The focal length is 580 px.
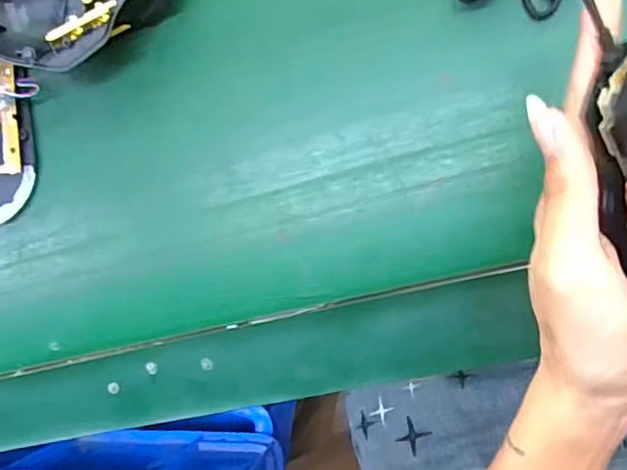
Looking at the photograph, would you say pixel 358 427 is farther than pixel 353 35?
Yes

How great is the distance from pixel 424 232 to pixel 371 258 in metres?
0.03

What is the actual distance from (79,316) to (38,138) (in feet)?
0.38

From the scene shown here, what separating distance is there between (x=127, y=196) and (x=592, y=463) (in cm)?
29.3

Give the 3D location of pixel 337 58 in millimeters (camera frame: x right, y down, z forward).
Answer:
(14, -97, 332)

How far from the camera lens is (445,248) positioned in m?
0.32

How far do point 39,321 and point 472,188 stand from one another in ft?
0.94

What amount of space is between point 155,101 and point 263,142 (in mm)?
71

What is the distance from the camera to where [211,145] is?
349 millimetres

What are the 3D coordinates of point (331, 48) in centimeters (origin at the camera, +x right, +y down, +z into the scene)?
(1.0, -10.3, 33.3)

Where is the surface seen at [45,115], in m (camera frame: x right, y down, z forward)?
(-0.168, -0.074, 0.372)

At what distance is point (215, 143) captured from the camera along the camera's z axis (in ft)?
1.14

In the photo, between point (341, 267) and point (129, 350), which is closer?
point (341, 267)

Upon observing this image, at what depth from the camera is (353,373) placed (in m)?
0.33

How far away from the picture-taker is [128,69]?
0.36 metres

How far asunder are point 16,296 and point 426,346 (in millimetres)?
266

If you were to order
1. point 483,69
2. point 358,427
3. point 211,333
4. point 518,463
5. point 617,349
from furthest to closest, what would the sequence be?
point 358,427 → point 211,333 → point 483,69 → point 518,463 → point 617,349

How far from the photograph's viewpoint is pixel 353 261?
0.33 meters

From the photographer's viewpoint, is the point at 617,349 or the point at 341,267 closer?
the point at 617,349

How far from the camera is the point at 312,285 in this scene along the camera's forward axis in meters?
0.34

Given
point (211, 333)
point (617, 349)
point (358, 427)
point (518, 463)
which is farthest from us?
point (358, 427)

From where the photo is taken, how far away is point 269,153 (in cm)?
34.1

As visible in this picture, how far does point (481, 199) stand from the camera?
0.31 metres
